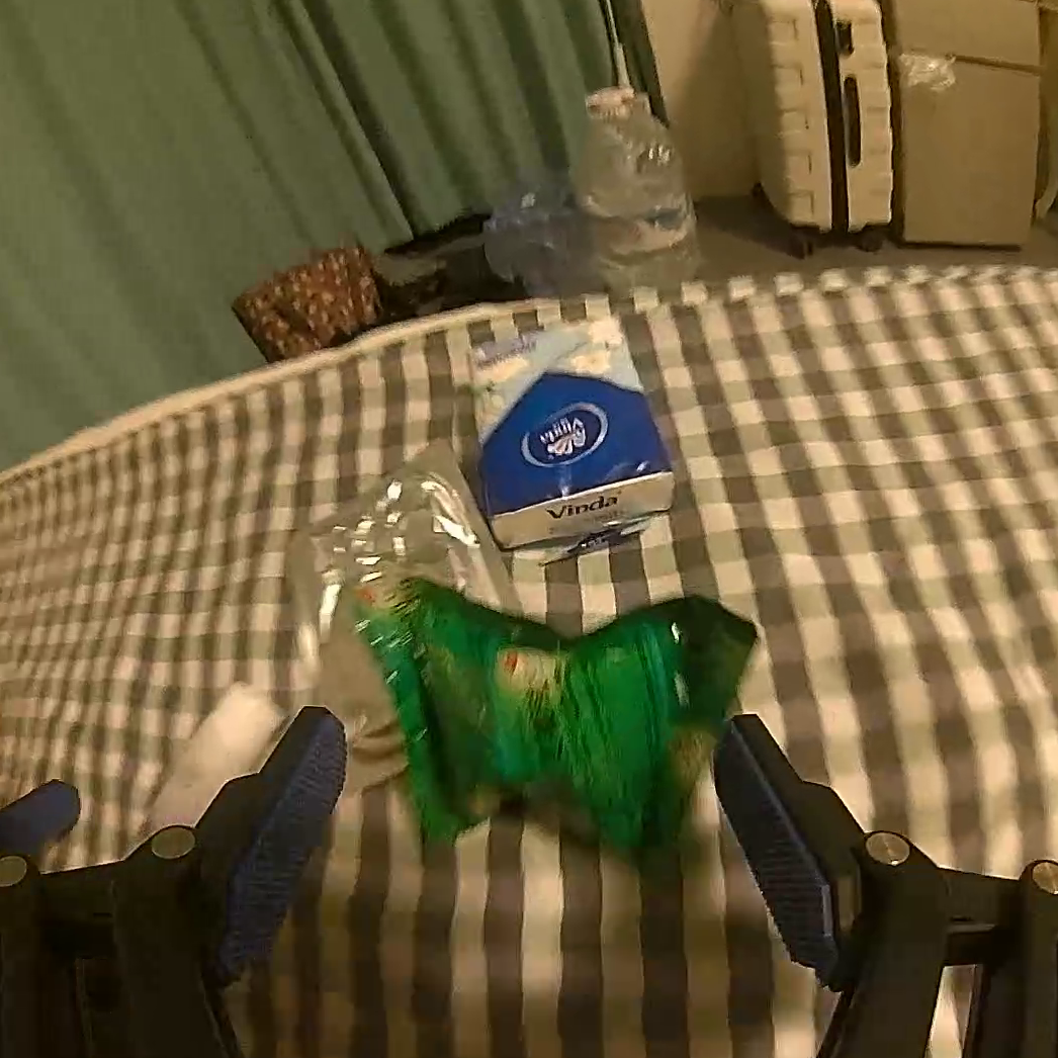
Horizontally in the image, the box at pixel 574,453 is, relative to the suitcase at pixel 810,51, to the left.
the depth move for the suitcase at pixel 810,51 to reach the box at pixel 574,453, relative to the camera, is closer
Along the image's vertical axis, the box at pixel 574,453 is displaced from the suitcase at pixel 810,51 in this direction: down.
